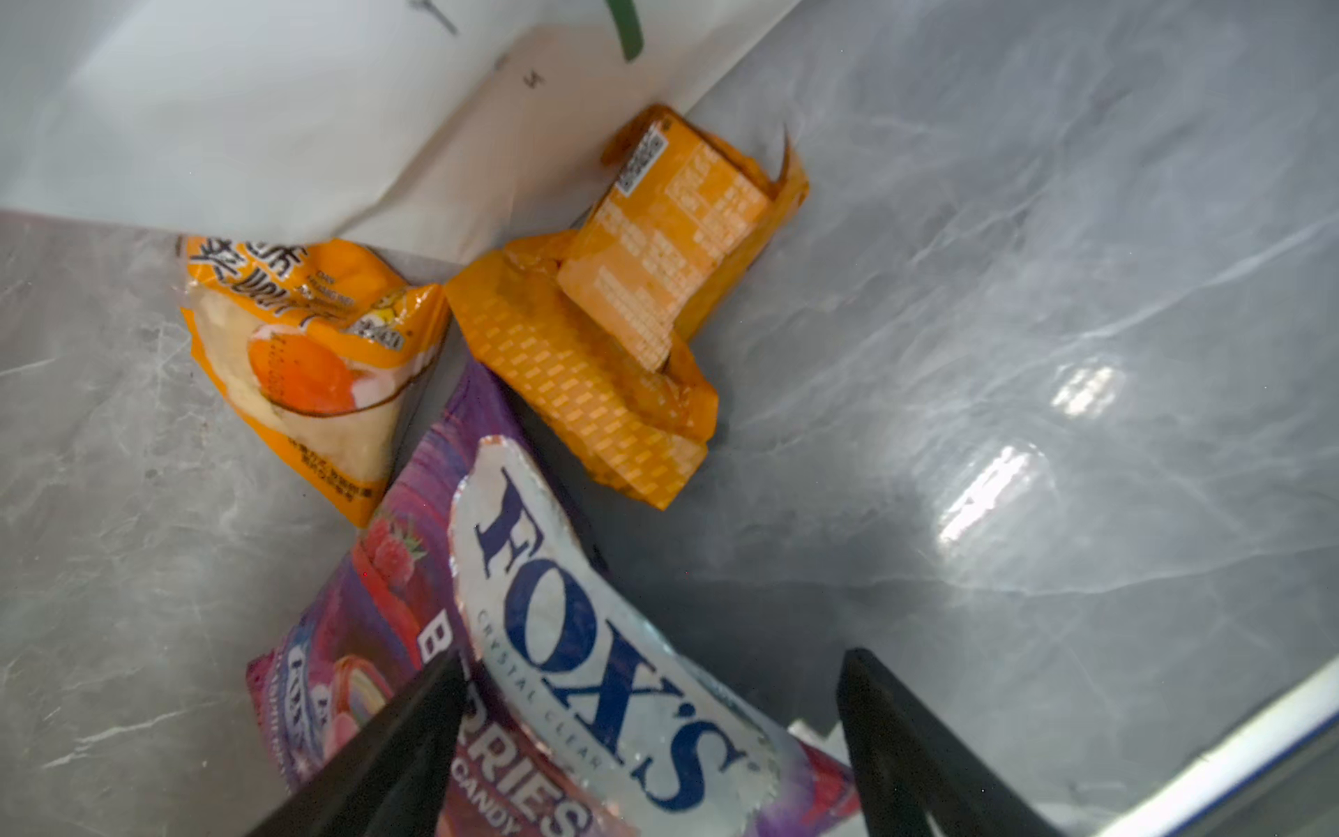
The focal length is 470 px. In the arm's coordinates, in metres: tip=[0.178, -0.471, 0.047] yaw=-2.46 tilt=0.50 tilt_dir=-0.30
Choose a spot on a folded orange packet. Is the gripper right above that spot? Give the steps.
Folded orange packet: at (637, 311)
Where the gripper would land: (649, 681)
Error right in the image ≈ -0.006 m
Error up in the image ≈ 0.070 m
Image right, in the arm's axes = (cos(yaw), sin(yaw)) = (cos(-2.46), sin(-2.46)) = (-0.777, -0.630)
Image up, in the arm's axes = (-sin(yaw), cos(yaw)) = (0.630, -0.777)
Move = error right × image right + error up × image up = -0.006 × (-0.777, -0.630) + 0.070 × (0.630, -0.777) = (0.049, -0.051) m
Goal = tip + move = (0.178, -0.471) + (0.049, -0.051) = (0.227, -0.522) m
Distance to move = √(0.049² + (-0.051)²) = 0.071 m
Lined up (within 0.02 m)? 0.071 ≥ 0.02, so no
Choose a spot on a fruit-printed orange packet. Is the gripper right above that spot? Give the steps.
Fruit-printed orange packet: at (319, 363)
Where the gripper would land: (649, 681)
Error right in the image ≈ -0.091 m
Error up in the image ≈ 0.061 m
Image right, in the arm's axes = (cos(yaw), sin(yaw)) = (cos(-2.46), sin(-2.46)) = (-0.777, -0.630)
Image up, in the arm's axes = (-sin(yaw), cos(yaw)) = (0.630, -0.777)
Move = error right × image right + error up × image up = -0.091 × (-0.777, -0.630) + 0.061 × (0.630, -0.777) = (0.109, 0.010) m
Goal = tip + move = (0.178, -0.471) + (0.109, 0.010) = (0.287, -0.461) m
Distance to move = √(0.109² + 0.010²) = 0.109 m
Lined up (within 0.02 m)? 0.109 ≥ 0.02, so no
